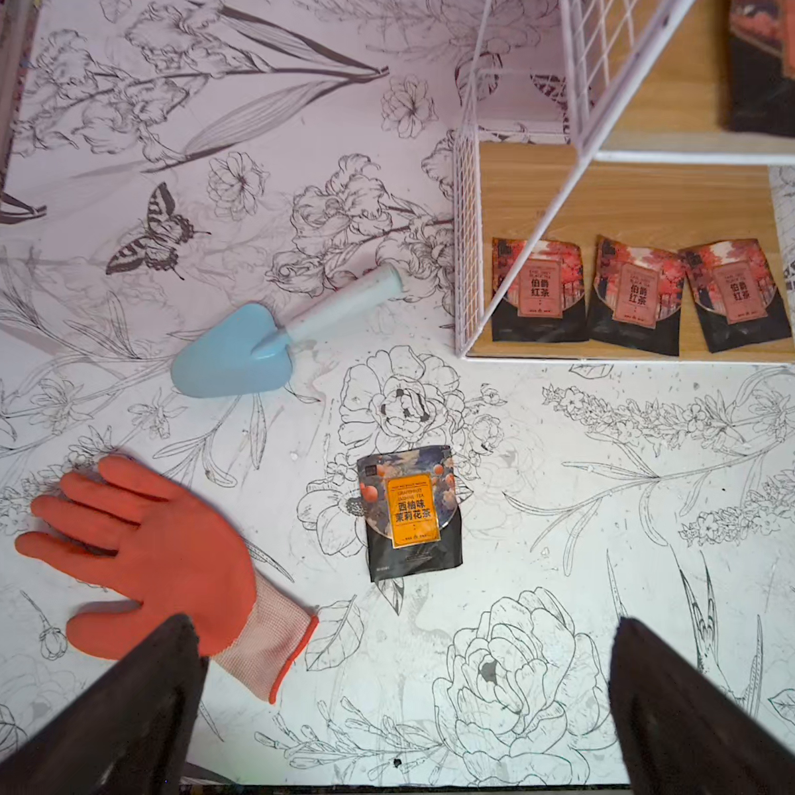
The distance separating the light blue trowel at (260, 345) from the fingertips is 31 centimeters.
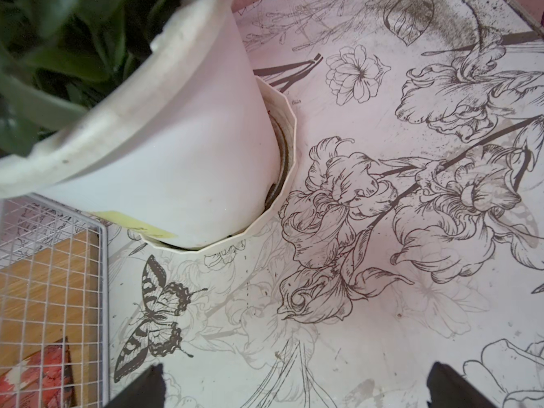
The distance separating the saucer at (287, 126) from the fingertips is 19 centimeters.
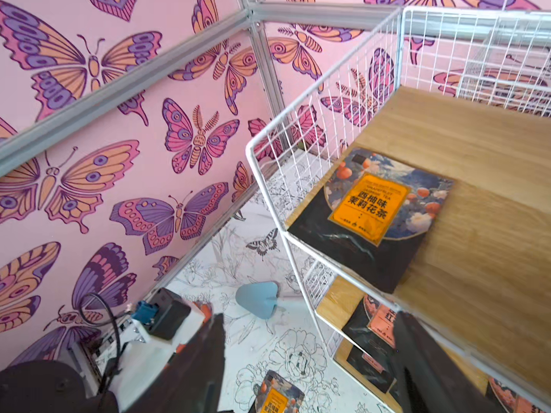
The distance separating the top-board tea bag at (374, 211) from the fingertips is 10 centimeters.
